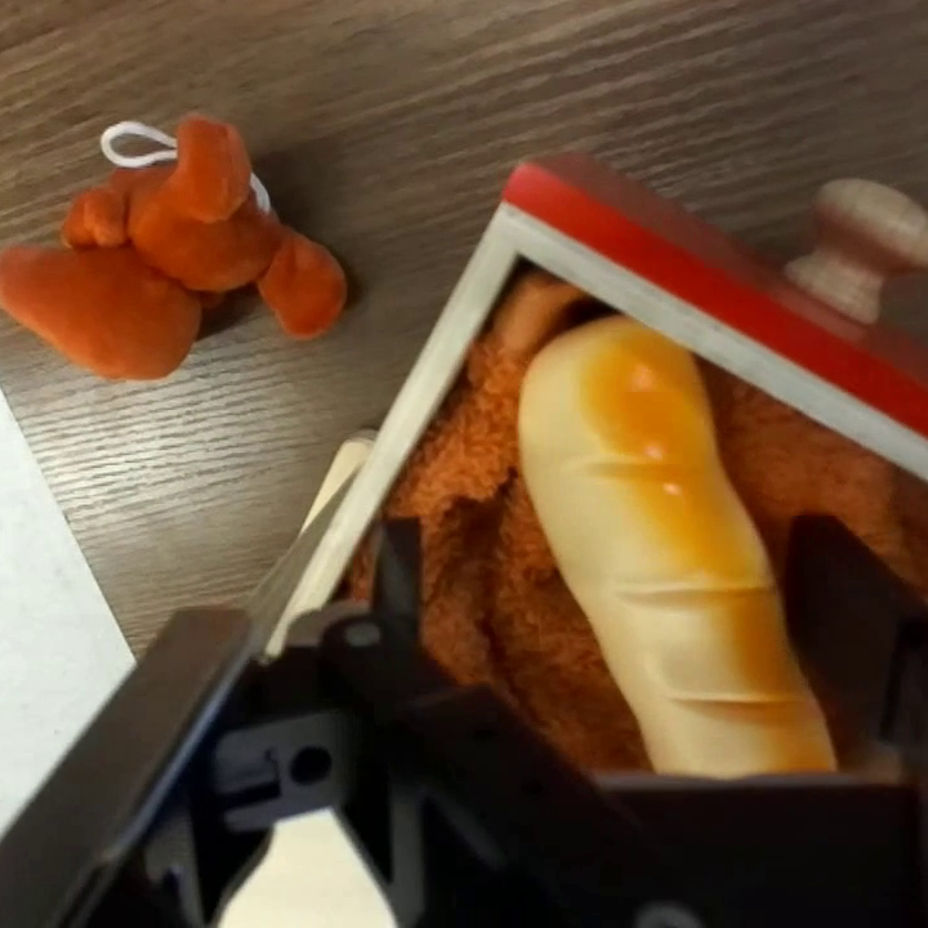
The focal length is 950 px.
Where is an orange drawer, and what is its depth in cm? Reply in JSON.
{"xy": [792, 373], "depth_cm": 13.3}
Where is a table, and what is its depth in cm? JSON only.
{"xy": [792, 76], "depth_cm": 19.9}
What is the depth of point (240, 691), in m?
0.111
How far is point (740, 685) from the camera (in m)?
0.146
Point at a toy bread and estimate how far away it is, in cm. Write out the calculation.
Pixel: (664, 517)
Endpoints: (574, 597), (756, 529)
Span in the image = √((756 - 574)² + (597 - 529)²) = 194 px
Actual span ≈ 3.1 cm
Distance = focal length · actual span / span in the image = 950 · 3.1 / 194 = 15.2 cm
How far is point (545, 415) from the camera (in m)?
0.151
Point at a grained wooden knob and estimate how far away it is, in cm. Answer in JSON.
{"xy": [870, 239], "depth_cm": 15.6}
